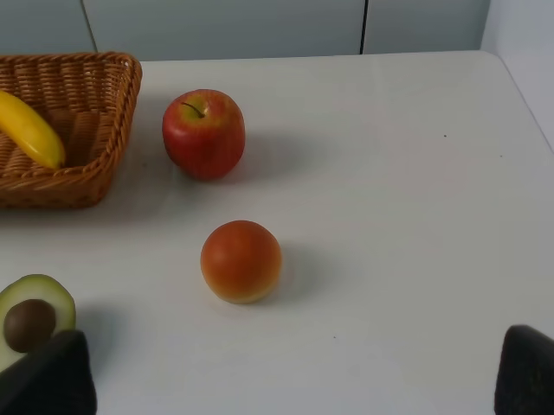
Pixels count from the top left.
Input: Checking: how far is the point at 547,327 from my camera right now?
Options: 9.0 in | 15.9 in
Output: 15.9 in
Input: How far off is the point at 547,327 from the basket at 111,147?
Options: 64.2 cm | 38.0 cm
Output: 38.0 cm
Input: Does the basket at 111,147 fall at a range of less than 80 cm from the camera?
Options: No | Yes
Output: Yes
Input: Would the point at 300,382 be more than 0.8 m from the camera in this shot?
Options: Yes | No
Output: No
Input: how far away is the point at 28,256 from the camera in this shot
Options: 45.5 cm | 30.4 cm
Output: 45.5 cm
